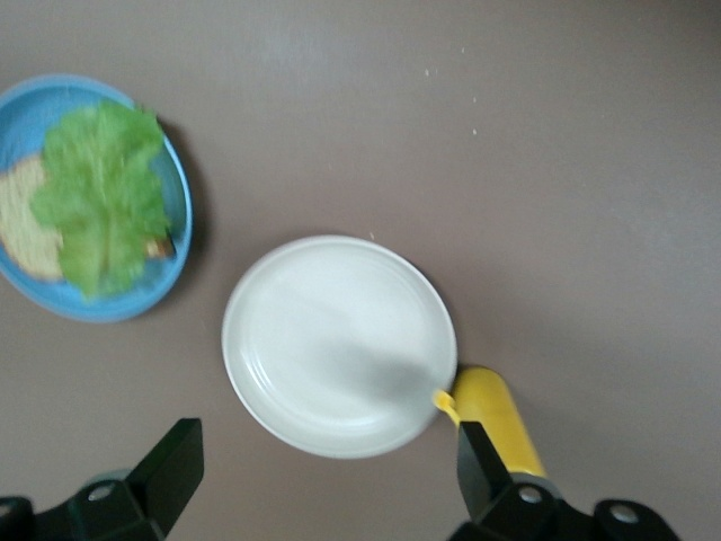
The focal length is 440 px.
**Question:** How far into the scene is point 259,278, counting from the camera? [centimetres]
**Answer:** 36.2 cm

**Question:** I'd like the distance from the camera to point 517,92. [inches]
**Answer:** 13.1 in

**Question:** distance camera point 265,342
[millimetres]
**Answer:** 390 mm

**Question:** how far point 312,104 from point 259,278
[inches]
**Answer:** 5.8 in

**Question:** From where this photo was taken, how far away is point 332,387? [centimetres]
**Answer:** 39.7 cm

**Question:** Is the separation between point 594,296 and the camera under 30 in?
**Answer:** Yes

